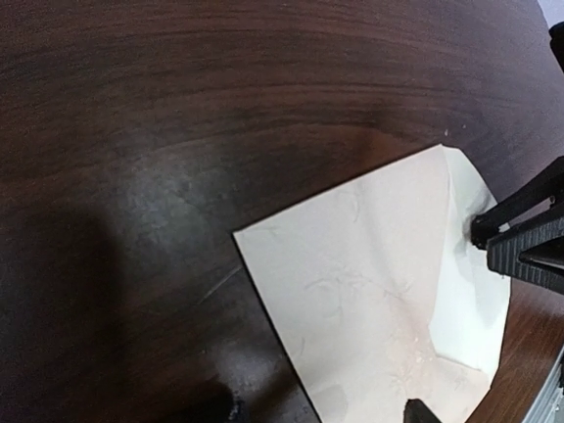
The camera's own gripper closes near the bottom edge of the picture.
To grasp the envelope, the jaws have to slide right.
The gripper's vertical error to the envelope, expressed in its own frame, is 11 millimetres up.
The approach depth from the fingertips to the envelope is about 45 millimetres.
